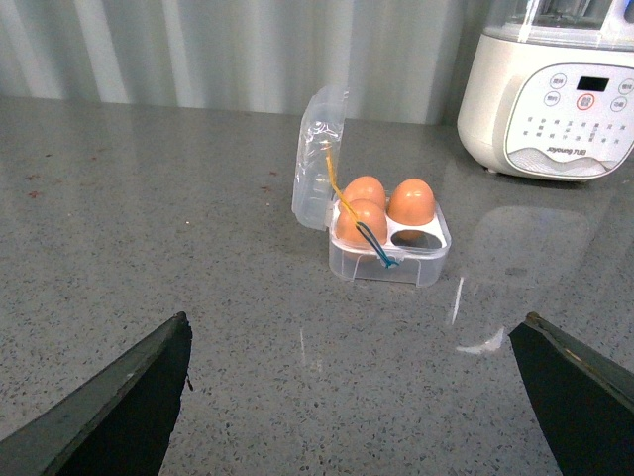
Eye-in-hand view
Fingertips to the egg at column 412, row 203, what's the distance? Give it in centimeters. Format: JSON
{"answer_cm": 26.4}

